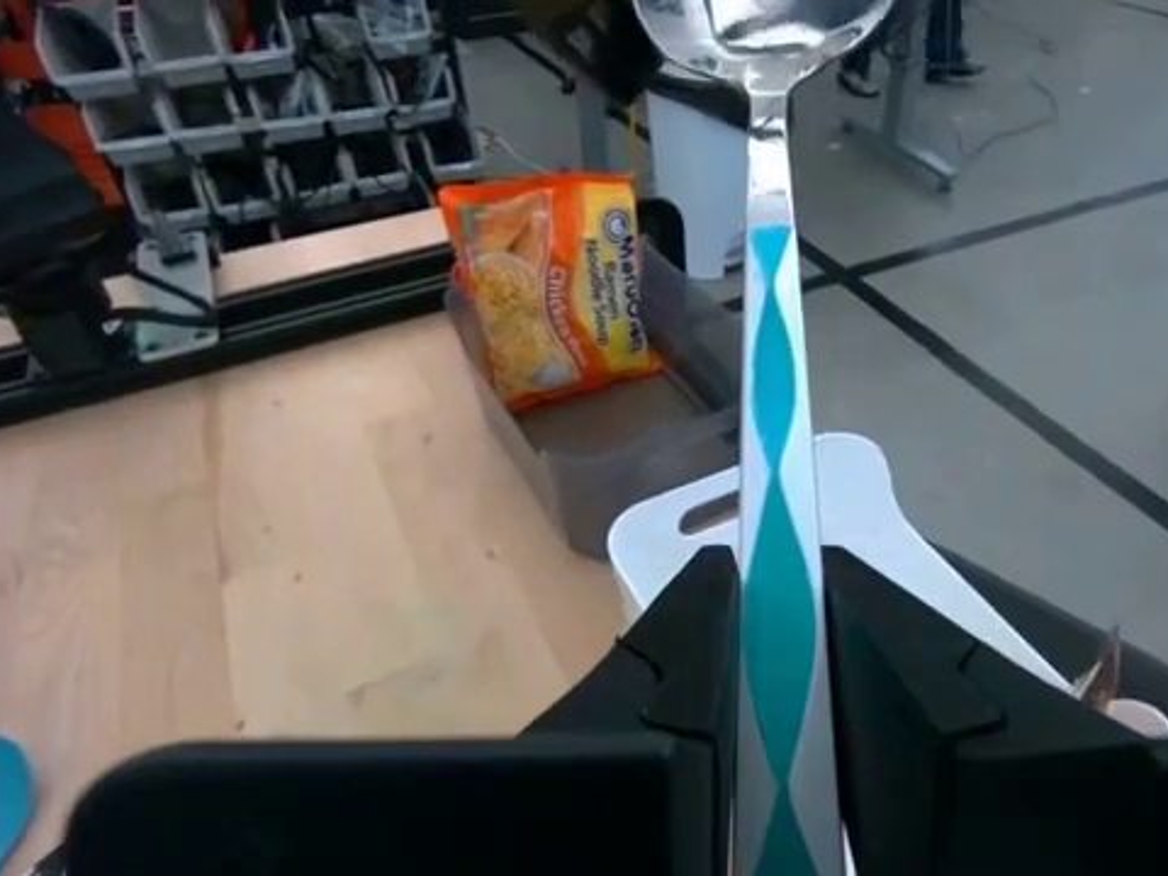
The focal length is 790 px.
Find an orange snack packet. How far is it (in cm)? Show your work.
Pixel: (546, 234)
Endpoints: (531, 178), (588, 390)
Apparent size = √((588 - 531)² + (390 - 178)²) = 220 px
Real size ≈ 13.7 cm
Depth = focal length · real size / apparent size = 790 · 13.7 / 220 = 49.2 cm
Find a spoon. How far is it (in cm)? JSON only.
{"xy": [755, 45], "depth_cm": 19.5}
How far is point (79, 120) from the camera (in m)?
1.861
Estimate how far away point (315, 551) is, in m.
0.431
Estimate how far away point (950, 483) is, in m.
1.662
